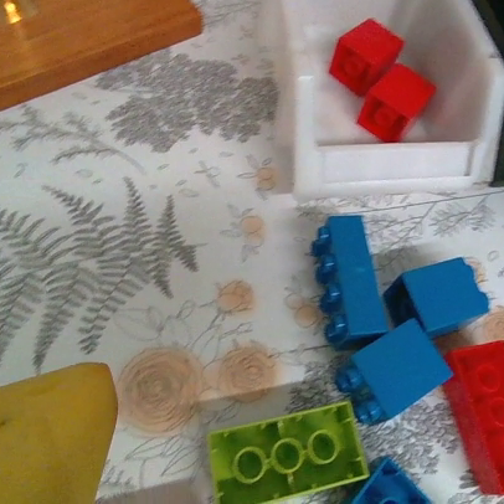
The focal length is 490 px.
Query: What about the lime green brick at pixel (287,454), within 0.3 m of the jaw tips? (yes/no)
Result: yes
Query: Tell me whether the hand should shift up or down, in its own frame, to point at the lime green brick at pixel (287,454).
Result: down
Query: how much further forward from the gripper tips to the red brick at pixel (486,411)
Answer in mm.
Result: 93 mm
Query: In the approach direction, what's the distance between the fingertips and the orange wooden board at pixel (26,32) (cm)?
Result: 24.7 cm
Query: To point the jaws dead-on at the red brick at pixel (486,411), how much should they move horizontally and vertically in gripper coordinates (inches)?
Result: right 3.3 in, then down 4.5 in
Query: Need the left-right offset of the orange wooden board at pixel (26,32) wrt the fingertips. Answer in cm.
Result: left 17.6 cm
